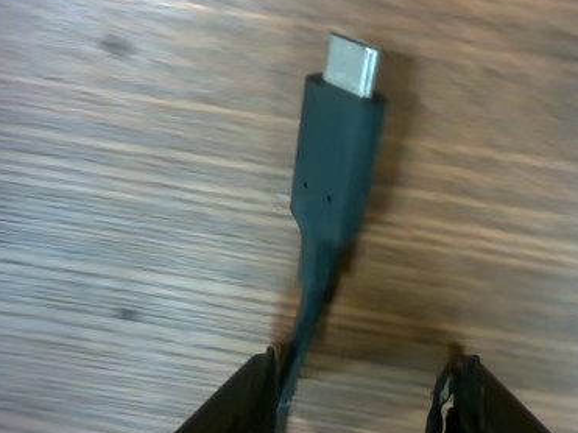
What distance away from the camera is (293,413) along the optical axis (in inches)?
4.26

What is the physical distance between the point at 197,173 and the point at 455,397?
6.1 centimetres

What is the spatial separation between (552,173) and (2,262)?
0.10 metres

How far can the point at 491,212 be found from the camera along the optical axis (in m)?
0.08

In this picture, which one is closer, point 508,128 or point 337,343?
point 508,128

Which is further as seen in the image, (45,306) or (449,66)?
(45,306)

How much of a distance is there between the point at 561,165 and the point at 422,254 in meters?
0.03

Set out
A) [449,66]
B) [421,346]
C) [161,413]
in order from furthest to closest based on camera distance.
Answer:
[161,413], [421,346], [449,66]

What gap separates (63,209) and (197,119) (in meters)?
0.03

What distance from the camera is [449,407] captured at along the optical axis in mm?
95

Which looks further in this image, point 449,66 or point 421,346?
point 421,346

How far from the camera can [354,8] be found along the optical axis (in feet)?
0.24

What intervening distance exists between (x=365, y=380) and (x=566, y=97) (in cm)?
6.4

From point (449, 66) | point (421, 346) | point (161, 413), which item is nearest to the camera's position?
point (449, 66)

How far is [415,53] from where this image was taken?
0.241 feet

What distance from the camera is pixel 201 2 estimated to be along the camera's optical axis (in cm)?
7.8

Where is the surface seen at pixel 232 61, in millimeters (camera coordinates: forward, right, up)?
(80, -8, 24)

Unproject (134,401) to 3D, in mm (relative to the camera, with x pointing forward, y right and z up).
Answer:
(117, -32, -40)

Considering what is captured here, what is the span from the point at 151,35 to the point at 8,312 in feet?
0.22

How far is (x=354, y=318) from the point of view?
0.10 m

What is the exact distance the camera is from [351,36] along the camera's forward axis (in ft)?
0.24

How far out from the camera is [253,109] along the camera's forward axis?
83 mm

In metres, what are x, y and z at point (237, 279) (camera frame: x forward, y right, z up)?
(0.098, -0.009, -0.012)
